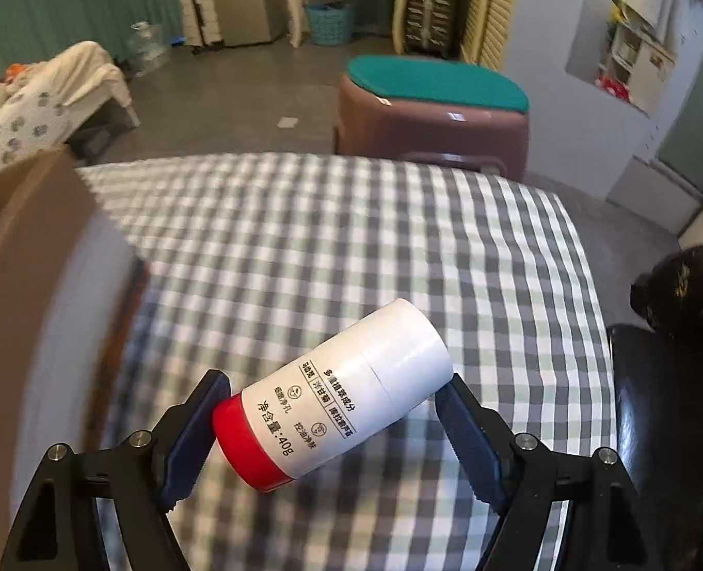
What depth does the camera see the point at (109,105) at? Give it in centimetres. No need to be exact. 110 cm
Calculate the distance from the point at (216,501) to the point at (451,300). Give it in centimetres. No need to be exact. 16 cm
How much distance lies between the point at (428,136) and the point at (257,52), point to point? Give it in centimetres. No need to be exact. 206 cm
